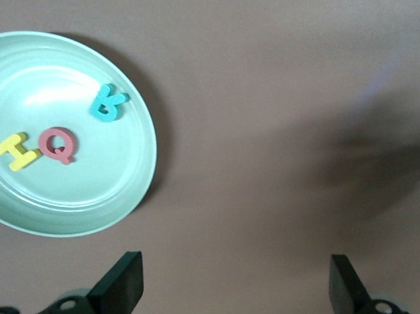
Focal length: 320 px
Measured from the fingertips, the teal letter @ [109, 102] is 21.7 cm away.
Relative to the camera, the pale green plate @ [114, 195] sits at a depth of 33.1 cm.
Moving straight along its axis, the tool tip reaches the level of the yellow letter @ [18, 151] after 14.9 cm.
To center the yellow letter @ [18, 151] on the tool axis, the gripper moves 22.5 cm left and 4.8 cm up.
